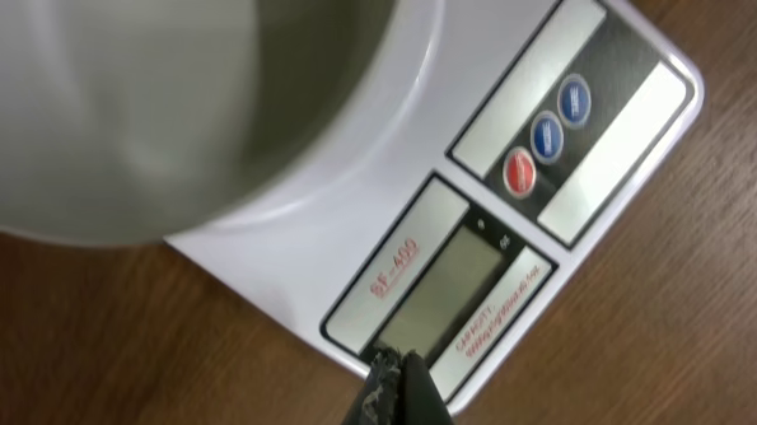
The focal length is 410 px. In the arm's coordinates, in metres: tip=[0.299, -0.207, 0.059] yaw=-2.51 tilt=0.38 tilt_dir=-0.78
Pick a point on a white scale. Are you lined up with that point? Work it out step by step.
White scale: pixel (411, 248)
Going straight down, the gripper lands at: (414, 316)
Gap right in the picture ≈ -0.001 m
Gap up in the picture ≈ 0.024 m
Picture right, in the arm's axes = (cos(yaw), sin(yaw)) = (cos(-2.51), sin(-2.51)) = (-0.807, -0.590)
Picture up, in the arm's axes = (-sin(yaw), cos(yaw)) = (0.590, -0.807)
Move = gap right * picture right + gap up * picture up = -0.001 * (-0.807, -0.590) + 0.024 * (0.590, -0.807) = (0.015, -0.019) m
Goal = tip + move = (0.299, -0.207) + (0.015, -0.019) = (0.314, -0.226) m
Distance to move = sqrt(0.015^2 + (-0.019)^2) = 0.024 m
Lined up (within 0.02 m)? 0.024 >= 0.02, so no
